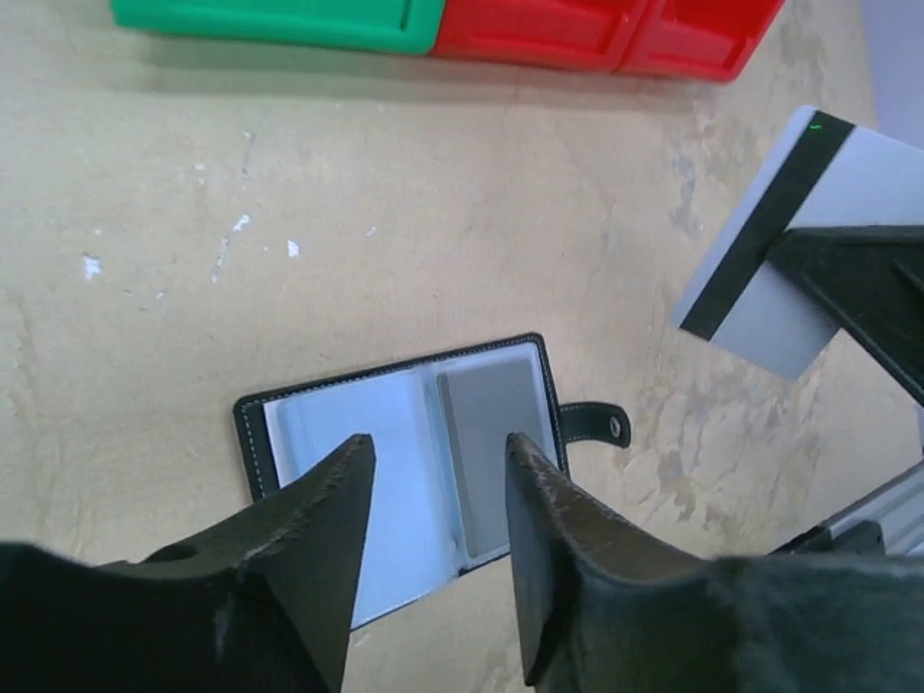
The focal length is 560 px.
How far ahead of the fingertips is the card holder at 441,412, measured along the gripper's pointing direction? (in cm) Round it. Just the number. 7
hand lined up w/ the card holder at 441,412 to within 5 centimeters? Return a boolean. False
